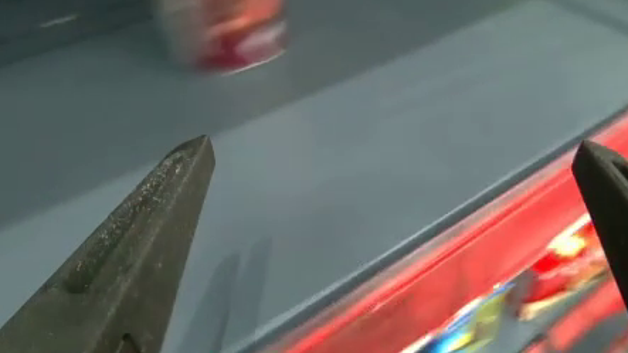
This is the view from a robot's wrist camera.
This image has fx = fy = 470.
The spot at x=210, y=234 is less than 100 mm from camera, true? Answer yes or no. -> no
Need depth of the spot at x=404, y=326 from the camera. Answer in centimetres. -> The camera is 18.7 cm from the spot at x=404, y=326.
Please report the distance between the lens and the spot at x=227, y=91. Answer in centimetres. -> 28.2 cm or so.
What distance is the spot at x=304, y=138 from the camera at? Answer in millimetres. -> Roughly 249 mm.
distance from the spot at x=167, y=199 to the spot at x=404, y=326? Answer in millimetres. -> It comes to 124 mm.
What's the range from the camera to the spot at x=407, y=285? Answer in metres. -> 0.188 m from the camera.
